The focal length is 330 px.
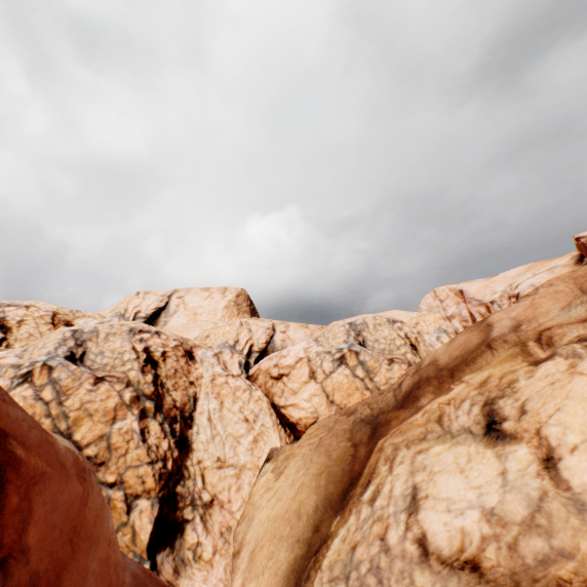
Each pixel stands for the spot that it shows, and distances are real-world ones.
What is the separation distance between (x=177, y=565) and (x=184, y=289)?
58875mm

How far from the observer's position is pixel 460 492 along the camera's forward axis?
13.0 ft

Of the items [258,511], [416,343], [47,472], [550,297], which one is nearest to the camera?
[47,472]

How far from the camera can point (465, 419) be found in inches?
241

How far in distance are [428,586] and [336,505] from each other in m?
1.86

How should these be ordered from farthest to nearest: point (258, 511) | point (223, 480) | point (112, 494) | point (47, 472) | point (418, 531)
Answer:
point (223, 480), point (112, 494), point (258, 511), point (47, 472), point (418, 531)

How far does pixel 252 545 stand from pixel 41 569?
310cm

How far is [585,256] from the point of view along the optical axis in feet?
113

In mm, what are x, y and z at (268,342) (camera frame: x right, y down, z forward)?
(-3194, 6115, 40189)

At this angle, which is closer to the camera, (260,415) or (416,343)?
(260,415)

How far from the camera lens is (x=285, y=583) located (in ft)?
14.8

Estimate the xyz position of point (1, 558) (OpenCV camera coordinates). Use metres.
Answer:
(-3.73, 3.39, 3.99)

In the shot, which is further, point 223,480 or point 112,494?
point 223,480

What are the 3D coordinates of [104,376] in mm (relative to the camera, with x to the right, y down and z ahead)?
(-14431, 6345, 24282)

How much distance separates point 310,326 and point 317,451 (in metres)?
37.9

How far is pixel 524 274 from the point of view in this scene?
40.7 metres

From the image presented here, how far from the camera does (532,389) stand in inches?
206

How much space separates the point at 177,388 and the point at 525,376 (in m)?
27.5

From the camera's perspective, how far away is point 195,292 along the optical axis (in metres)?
72.9

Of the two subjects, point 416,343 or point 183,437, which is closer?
point 183,437

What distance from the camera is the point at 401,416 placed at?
7.33 metres

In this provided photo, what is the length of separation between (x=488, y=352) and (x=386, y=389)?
10.1 feet

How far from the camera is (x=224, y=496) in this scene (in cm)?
2521
